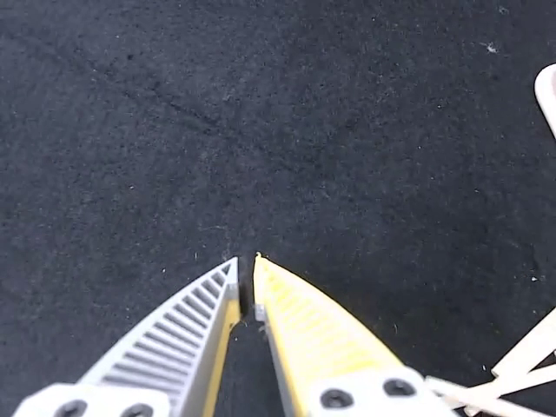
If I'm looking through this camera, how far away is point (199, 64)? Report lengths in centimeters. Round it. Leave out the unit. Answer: 20
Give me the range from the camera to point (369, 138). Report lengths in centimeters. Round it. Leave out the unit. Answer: 20
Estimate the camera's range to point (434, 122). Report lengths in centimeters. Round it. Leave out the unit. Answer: 20
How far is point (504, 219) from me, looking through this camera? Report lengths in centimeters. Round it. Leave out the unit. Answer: 19
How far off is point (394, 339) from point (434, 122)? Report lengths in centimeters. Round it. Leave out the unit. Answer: 11
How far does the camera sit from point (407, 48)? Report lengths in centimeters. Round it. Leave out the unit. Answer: 21
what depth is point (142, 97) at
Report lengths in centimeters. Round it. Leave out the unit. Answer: 19
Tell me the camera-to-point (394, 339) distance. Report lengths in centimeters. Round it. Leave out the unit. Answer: 17
